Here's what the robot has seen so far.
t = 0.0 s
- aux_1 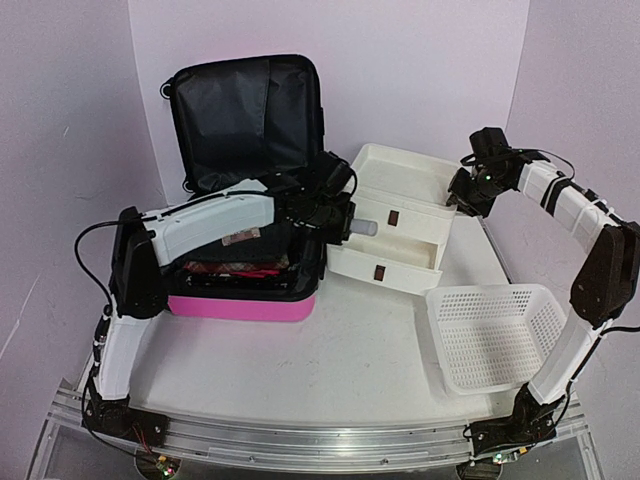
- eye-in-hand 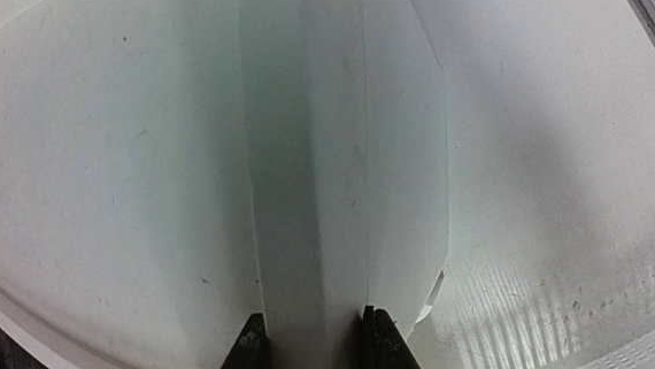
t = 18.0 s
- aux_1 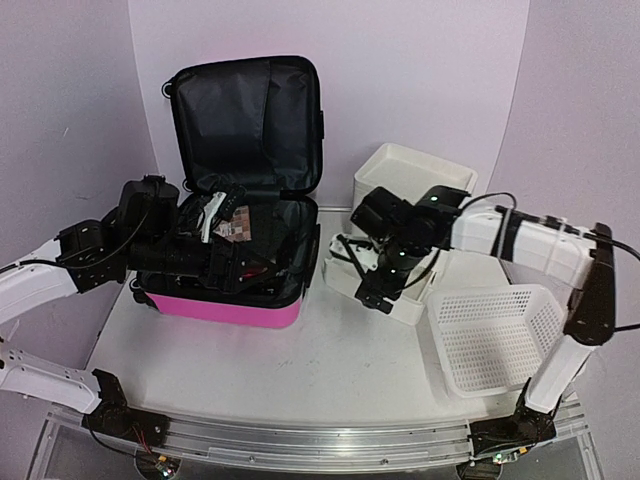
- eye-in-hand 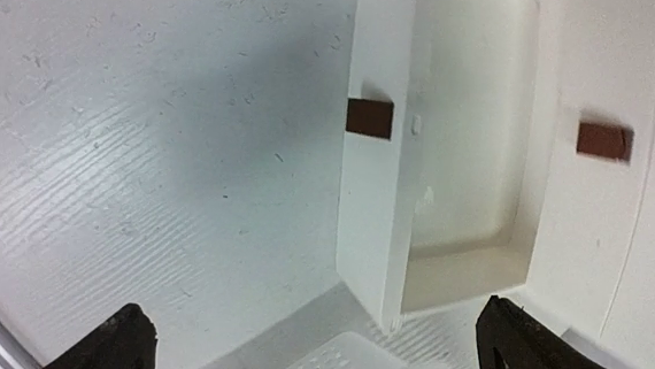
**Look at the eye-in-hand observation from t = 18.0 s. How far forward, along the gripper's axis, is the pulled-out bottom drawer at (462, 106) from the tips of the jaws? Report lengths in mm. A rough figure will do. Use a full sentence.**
Ignoring sideways offset, the pulled-out bottom drawer at (462, 106) is ahead of the fingertips along the tool axis by 207 mm.

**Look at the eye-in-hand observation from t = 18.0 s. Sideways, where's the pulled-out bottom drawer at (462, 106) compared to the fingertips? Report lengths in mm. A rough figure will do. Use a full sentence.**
The left-right offset of the pulled-out bottom drawer at (462, 106) with respect to the end effector is 112 mm to the right.

